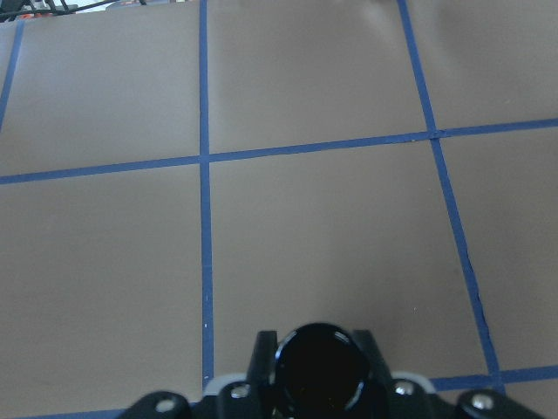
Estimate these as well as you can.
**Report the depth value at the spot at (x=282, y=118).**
The distance from the camera to the spot at (x=282, y=118) is 0.447 metres.

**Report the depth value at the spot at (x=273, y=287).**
The distance from the camera to the spot at (x=273, y=287) is 0.375 metres.

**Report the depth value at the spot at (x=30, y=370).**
The distance from the camera to the spot at (x=30, y=370) is 0.358 metres.

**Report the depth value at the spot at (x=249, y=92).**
The distance from the camera to the spot at (x=249, y=92) is 0.463 metres.

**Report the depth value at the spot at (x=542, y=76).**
The distance from the camera to the spot at (x=542, y=76) is 0.449 metres.

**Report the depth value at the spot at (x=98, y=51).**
The distance from the camera to the spot at (x=98, y=51) is 0.499 metres.

